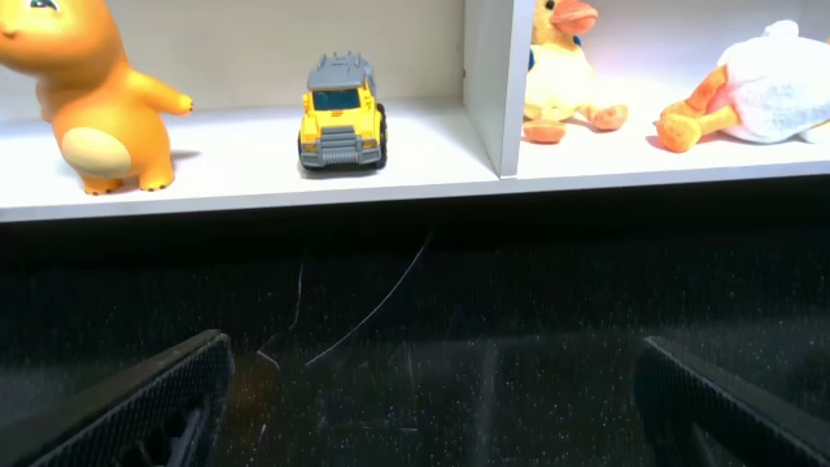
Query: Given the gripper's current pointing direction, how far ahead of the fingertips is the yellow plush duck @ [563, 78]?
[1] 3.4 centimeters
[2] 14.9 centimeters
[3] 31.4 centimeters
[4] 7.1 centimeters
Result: [3] 31.4 centimeters
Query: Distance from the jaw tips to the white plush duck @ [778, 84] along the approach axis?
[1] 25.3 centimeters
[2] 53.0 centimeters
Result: [1] 25.3 centimeters
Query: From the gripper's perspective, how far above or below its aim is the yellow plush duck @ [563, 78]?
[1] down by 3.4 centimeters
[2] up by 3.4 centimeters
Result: [2] up by 3.4 centimeters
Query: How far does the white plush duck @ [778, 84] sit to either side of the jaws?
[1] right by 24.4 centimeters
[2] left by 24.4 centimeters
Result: [1] right by 24.4 centimeters
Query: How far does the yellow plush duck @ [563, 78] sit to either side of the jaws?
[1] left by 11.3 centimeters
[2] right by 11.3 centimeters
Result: [2] right by 11.3 centimeters
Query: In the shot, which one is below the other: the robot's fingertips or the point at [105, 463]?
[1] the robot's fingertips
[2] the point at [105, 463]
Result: [2] the point at [105, 463]
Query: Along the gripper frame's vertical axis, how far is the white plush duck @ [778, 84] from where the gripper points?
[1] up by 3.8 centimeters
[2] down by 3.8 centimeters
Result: [1] up by 3.8 centimeters
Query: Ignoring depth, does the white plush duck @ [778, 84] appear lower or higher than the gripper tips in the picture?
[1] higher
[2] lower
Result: [1] higher
